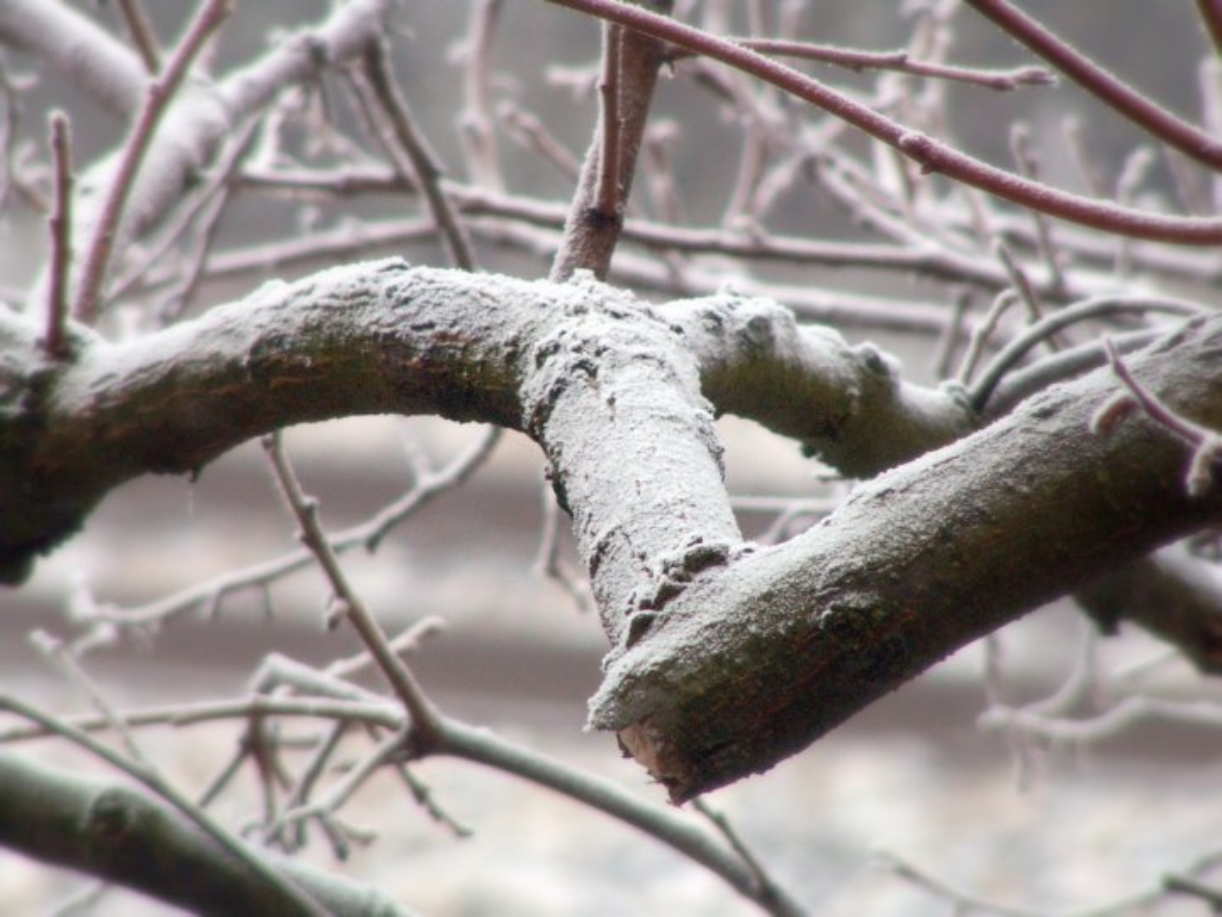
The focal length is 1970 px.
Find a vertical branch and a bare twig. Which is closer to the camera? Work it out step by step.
Vertical branch: pixel (352, 603), depth ~ 92.8 cm
Bare twig: pixel (893, 61), depth ~ 79.3 cm
Comparison: 79.3 < 92.8
Closer: bare twig
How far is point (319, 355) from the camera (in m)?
0.791
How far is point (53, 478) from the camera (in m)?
0.884
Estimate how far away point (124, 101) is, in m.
1.311
